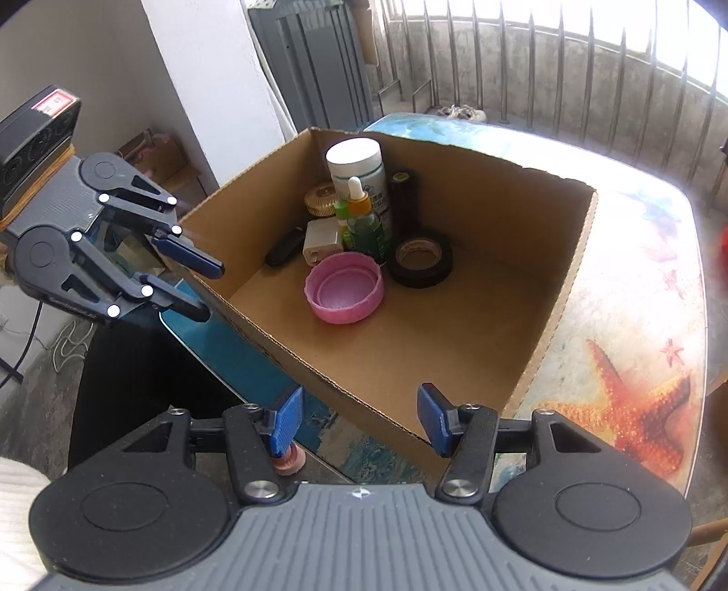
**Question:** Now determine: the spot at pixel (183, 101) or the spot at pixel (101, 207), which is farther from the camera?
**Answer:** the spot at pixel (183, 101)

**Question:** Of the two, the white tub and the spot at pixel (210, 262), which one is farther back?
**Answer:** the white tub

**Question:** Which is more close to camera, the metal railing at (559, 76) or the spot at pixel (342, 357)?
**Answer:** the spot at pixel (342, 357)

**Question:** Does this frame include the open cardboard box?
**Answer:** yes

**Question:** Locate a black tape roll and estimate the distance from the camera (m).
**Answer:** (421, 257), 0.322 metres

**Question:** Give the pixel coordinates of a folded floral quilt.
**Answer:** not in frame

